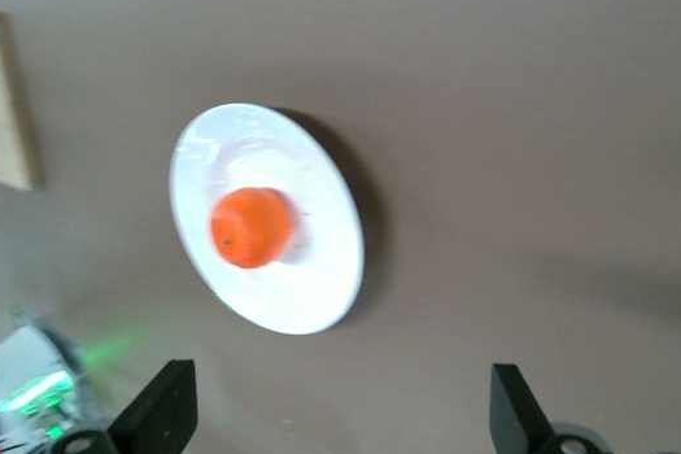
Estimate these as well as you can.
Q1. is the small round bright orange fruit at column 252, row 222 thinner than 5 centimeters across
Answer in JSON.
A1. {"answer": false}

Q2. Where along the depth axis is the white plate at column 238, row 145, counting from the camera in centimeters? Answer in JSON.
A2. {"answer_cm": 47.0}

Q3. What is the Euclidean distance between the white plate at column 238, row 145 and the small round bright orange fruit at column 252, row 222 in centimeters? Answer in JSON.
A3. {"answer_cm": 8.1}

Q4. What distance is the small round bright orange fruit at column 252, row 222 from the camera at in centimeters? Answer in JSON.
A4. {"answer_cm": 43.4}

